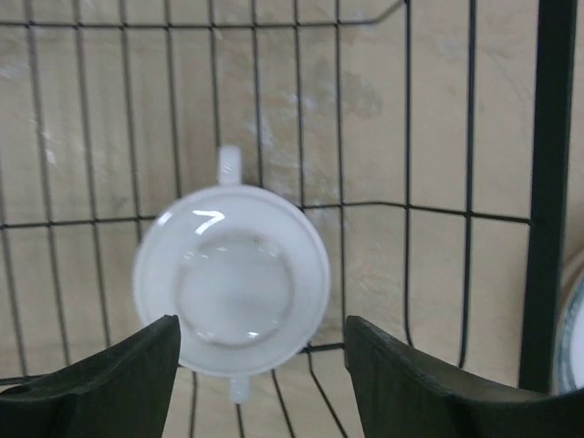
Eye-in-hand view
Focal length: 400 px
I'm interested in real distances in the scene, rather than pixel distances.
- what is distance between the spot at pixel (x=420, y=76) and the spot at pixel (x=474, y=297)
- ~0.175 meters.
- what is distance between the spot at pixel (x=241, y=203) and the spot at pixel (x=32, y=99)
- ~0.157 meters.
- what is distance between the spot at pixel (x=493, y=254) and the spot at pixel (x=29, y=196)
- ~0.339 meters.
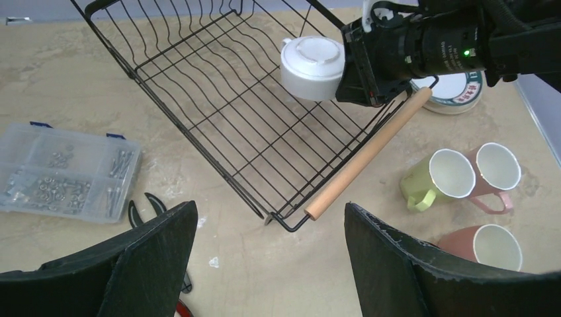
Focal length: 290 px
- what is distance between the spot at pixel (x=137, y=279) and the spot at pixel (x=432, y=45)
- ~0.286 meters.
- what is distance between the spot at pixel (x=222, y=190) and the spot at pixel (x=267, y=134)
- ~0.137 meters.
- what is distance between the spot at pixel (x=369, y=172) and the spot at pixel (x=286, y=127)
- ~0.185 meters.
